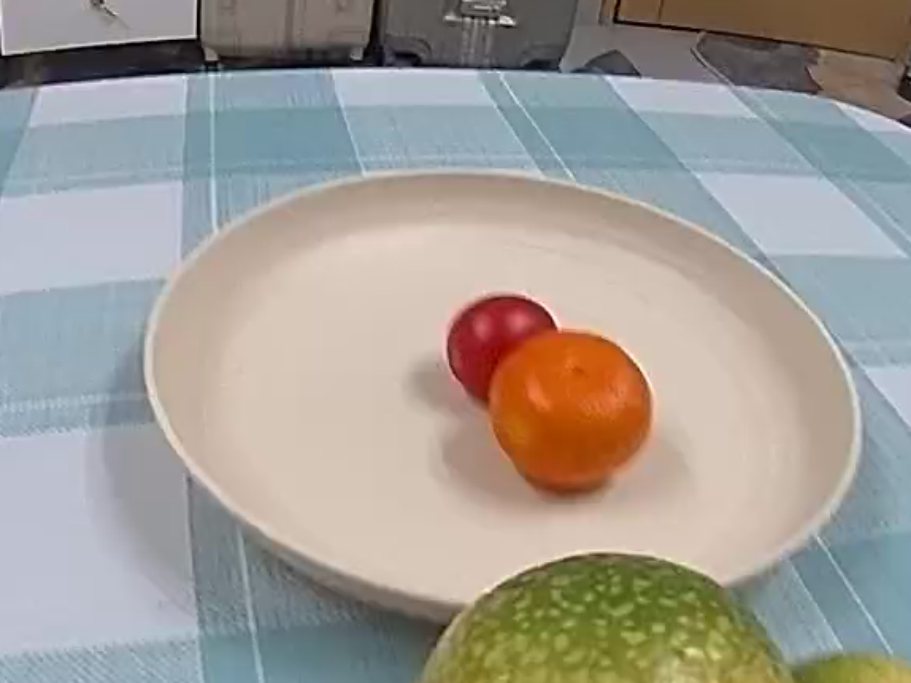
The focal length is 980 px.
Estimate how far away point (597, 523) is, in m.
0.283
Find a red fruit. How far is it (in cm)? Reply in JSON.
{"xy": [489, 324], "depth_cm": 29.6}
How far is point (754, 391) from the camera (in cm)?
33.7
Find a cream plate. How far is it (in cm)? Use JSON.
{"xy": [295, 374], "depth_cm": 30.3}
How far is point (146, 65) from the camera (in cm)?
153.1
